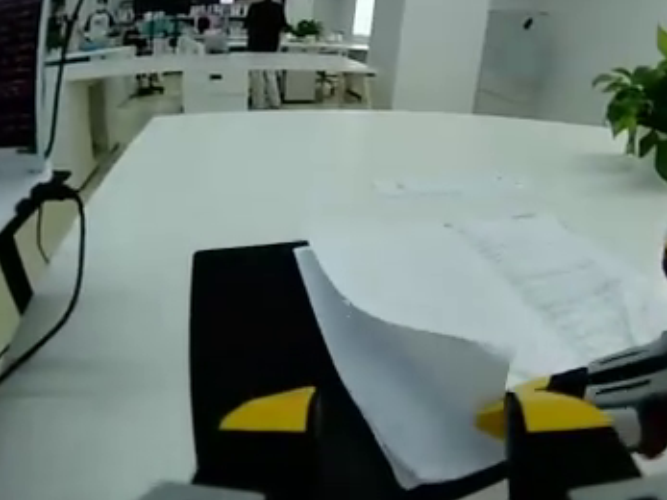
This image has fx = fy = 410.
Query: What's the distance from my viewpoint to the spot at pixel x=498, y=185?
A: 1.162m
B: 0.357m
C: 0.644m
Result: C
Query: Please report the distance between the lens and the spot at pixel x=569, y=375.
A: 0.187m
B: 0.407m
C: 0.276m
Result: A
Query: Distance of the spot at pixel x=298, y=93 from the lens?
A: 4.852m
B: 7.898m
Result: A
